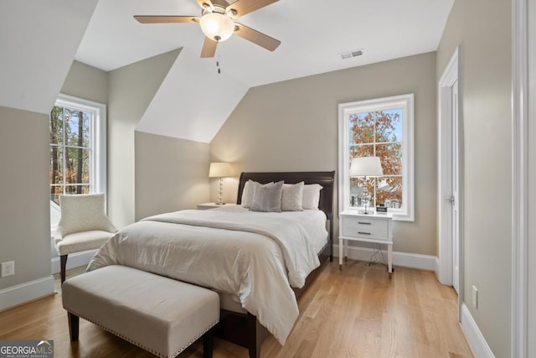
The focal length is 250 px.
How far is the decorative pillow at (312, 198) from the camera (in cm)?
346.3
